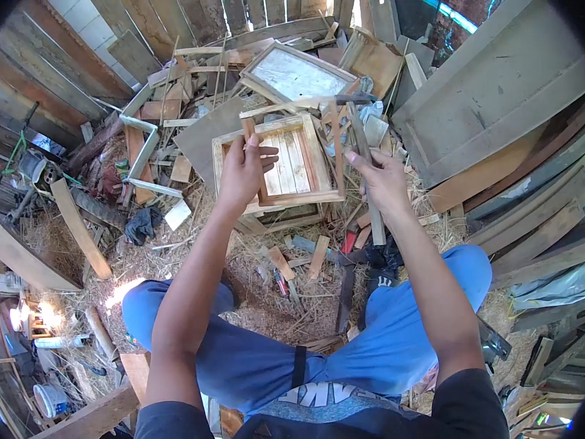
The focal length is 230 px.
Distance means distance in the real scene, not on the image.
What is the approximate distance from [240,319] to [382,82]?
44.76 inches

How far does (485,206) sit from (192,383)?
3.209 feet

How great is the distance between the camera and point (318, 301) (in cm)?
74.1

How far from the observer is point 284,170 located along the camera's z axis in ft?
1.945

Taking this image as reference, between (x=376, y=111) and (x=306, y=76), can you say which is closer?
(x=306, y=76)

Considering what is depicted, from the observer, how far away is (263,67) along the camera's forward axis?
694mm

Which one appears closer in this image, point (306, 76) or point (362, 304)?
point (306, 76)

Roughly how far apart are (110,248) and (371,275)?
1227 millimetres

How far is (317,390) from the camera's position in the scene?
27.5cm

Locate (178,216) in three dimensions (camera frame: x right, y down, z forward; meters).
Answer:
(-0.475, -0.016, 0.862)

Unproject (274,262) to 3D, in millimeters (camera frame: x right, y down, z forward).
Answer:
(-62, 149, 766)

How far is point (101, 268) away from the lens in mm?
805

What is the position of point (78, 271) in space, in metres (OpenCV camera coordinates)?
(-1.262, 0.299, 0.848)

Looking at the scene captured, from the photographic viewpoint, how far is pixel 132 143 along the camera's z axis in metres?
0.867

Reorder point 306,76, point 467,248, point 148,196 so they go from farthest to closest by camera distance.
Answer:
point 148,196 > point 306,76 > point 467,248

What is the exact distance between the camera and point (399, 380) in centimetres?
32.9

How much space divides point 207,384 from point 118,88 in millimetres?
1496

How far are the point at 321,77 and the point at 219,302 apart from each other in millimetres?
777

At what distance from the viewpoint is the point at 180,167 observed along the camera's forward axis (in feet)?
2.867

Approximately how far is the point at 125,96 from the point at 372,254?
154.5 centimetres

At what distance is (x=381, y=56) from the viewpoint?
72.9cm

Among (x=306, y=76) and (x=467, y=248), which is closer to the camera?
(x=467, y=248)

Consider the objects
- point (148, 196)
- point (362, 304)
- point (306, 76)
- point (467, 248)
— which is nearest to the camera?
point (467, 248)
